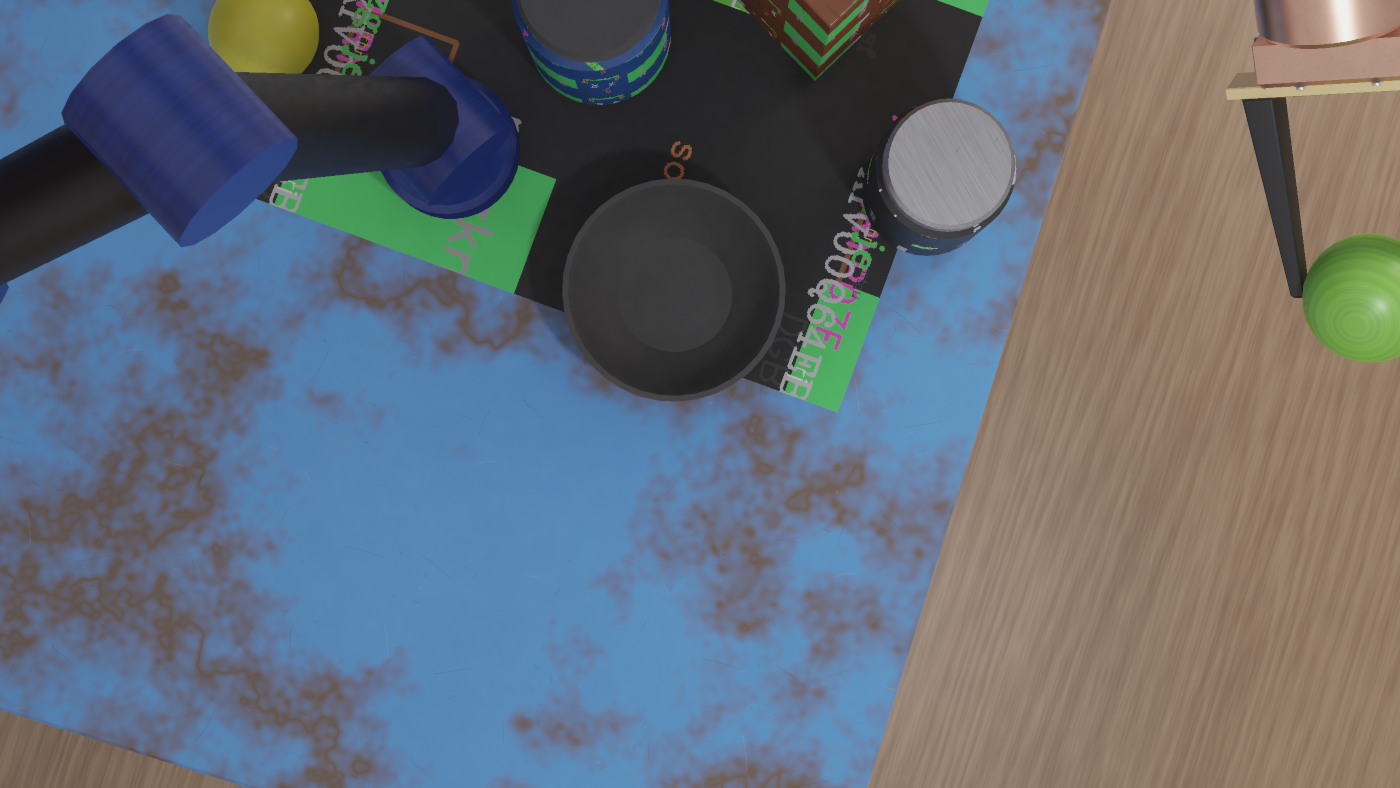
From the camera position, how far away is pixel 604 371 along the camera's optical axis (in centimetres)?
125.0

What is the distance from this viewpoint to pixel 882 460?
129.0 cm

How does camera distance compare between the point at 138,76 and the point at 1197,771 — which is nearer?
the point at 138,76

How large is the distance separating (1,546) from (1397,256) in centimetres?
72.2

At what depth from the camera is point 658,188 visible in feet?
4.12

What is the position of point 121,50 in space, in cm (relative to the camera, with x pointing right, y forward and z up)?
(-19.6, 83.2, 11.7)

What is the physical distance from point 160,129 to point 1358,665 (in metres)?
1.44

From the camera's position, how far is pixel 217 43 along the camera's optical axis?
4.100ft

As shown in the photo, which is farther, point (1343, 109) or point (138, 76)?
point (1343, 109)

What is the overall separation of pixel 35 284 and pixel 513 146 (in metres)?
0.27

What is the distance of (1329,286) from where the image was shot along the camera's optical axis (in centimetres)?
113.5

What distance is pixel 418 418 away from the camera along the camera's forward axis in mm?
1291

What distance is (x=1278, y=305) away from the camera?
2041 mm

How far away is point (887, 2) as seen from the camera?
4.113ft

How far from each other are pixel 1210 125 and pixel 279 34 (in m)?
1.03

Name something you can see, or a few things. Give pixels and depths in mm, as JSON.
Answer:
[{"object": "ball", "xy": [264, 34], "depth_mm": 1240}]

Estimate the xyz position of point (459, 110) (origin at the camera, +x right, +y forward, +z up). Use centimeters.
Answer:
(-11.3, 115.6, 13.4)

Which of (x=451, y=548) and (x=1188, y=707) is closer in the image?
(x=451, y=548)
